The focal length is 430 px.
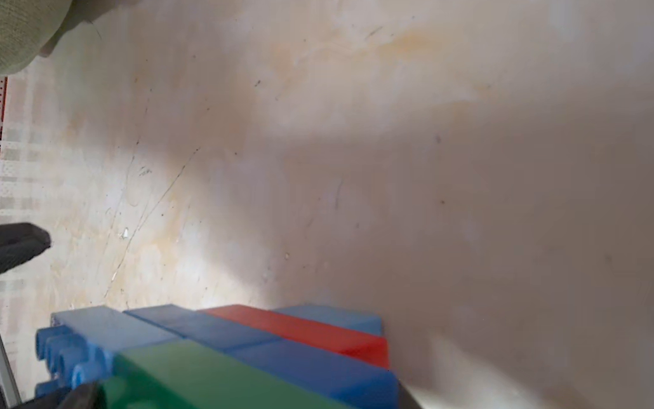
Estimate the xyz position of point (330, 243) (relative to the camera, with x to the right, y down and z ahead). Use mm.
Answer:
(0, 12, 152)

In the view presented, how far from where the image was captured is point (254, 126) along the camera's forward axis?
0.18 m

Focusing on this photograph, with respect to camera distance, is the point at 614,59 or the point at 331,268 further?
the point at 331,268

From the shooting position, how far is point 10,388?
470 millimetres

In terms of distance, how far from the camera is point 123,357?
81mm

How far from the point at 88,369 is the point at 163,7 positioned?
210mm

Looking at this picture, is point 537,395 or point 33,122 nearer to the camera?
point 537,395

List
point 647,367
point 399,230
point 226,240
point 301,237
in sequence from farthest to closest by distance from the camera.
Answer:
point 226,240, point 301,237, point 399,230, point 647,367

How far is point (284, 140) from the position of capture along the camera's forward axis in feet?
0.55

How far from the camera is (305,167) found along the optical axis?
0.16 metres

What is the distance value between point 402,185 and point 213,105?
0.11 m

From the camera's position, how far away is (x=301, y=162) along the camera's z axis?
0.525 feet

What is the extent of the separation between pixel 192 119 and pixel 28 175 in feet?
1.20

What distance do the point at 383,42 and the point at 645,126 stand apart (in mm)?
67

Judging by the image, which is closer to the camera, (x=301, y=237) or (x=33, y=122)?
(x=301, y=237)

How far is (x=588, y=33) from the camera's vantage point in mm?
106

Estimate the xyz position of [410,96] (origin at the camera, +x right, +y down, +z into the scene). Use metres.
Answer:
(0.023, -0.030, 0.133)

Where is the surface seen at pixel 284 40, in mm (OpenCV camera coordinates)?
(-18, -61, 166)

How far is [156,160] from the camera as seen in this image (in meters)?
0.23

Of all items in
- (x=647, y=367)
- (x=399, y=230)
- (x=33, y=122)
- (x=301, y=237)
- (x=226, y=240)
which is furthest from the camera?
(x=33, y=122)

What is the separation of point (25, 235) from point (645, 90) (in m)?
0.16

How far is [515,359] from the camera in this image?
0.387 ft

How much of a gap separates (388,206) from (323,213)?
1.00 inches
